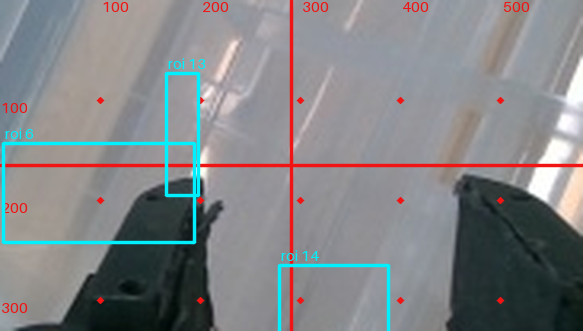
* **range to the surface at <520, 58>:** 0.296 m.
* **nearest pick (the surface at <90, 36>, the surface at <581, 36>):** The surface at <581, 36>.
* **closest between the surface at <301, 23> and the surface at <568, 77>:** The surface at <568, 77>.
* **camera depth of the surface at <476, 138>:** 0.293 m.
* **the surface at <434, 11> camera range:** 0.312 m.
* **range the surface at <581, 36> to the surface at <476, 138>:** 0.059 m.
